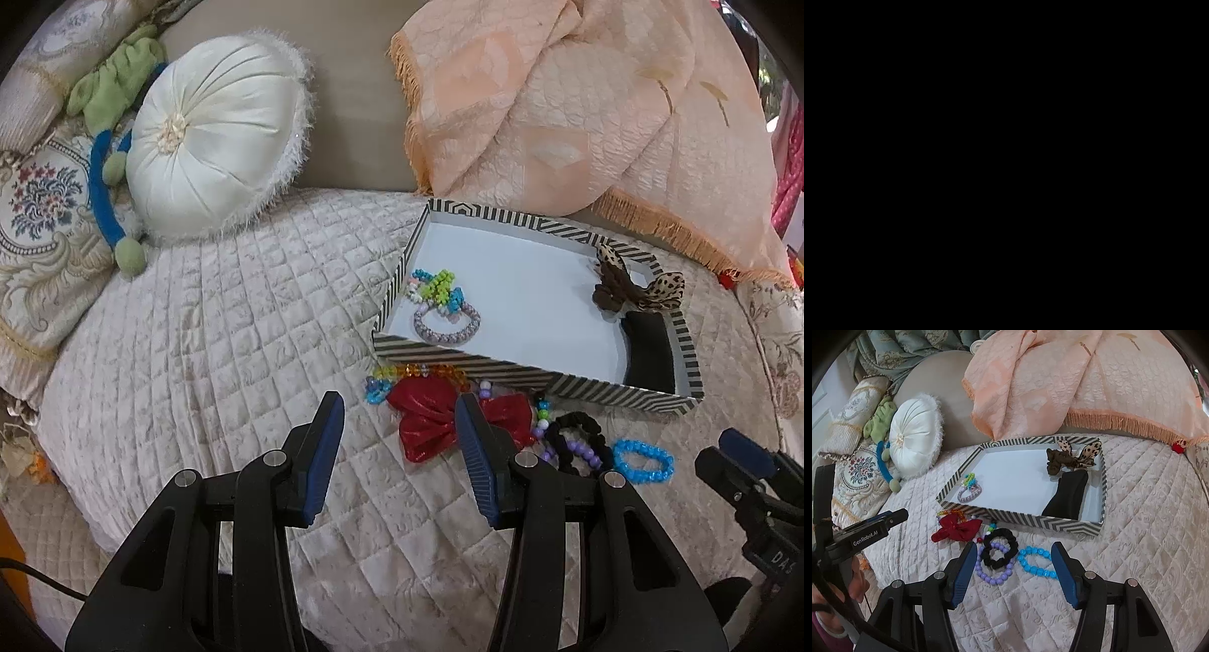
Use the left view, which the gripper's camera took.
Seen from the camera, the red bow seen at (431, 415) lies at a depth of 215mm.
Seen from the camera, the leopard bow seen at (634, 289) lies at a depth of 264mm.
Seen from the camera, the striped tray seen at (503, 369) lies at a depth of 223mm.
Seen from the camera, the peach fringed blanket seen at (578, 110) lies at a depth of 292mm.
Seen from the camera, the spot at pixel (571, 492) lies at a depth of 66mm.
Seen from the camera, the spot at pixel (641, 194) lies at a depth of 319mm.
